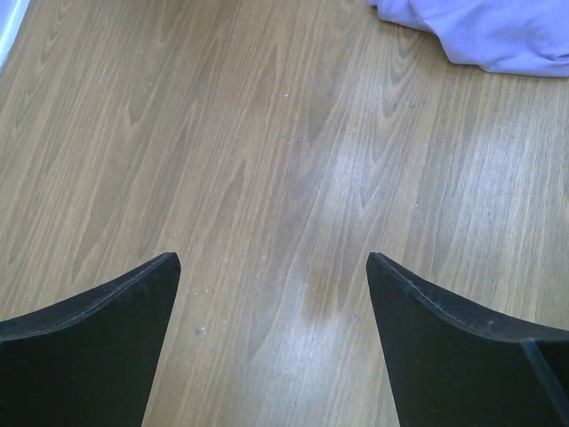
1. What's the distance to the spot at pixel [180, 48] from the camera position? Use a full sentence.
The range from the camera to the spot at pixel [180, 48] is 410 mm.
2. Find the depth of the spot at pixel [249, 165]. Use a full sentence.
The range from the camera to the spot at pixel [249, 165] is 362 mm.
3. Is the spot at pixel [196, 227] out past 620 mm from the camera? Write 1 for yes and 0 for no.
0
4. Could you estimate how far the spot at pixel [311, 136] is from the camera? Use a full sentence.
The image puts the spot at pixel [311, 136] at a depth of 352 mm.
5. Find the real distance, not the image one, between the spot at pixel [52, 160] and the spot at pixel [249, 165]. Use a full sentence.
The estimated distance from the spot at pixel [249, 165] to the spot at pixel [52, 160] is 257 mm.
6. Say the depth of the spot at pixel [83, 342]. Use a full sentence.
The range from the camera to the spot at pixel [83, 342] is 81 mm.
